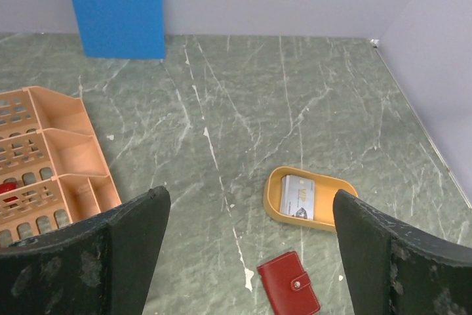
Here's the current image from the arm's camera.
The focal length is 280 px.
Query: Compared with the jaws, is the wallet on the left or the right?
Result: right
